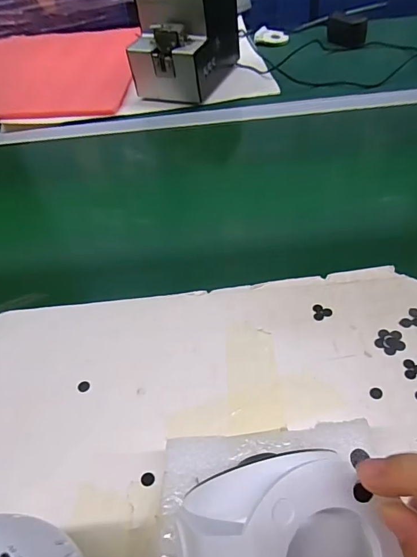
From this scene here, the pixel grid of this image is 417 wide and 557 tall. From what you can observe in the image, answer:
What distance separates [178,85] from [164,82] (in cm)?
2.6

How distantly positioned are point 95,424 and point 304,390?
18.2 cm

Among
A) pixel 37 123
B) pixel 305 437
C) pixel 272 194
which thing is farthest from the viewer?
pixel 272 194

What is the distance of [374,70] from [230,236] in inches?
23.50

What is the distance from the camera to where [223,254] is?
4.273ft

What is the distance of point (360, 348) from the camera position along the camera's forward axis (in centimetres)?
35.7

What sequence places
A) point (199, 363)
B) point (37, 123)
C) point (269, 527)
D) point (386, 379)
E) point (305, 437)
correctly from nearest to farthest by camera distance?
point (269, 527) < point (305, 437) < point (386, 379) < point (199, 363) < point (37, 123)

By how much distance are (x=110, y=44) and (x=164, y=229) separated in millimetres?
498

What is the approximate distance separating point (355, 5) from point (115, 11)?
0.560 m

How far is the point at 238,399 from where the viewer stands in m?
0.334

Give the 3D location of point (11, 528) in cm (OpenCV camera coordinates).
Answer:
(-10.0, 12.8, 19.5)

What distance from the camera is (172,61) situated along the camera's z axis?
702 millimetres

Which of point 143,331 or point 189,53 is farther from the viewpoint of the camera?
point 189,53

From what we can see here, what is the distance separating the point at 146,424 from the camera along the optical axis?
0.332m

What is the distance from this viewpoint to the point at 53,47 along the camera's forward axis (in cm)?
98.5

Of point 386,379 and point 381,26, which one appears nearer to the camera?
point 386,379

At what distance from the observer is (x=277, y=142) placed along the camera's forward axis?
121.0 cm

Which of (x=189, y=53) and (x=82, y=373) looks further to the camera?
(x=189, y=53)

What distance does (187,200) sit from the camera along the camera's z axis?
126.4 centimetres

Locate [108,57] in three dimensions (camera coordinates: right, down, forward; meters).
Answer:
(-0.205, -0.449, 0.918)

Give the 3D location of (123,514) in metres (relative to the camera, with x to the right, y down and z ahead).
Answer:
(-0.063, 0.174, 0.279)

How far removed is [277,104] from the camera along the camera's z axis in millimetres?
752

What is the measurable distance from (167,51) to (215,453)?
645mm
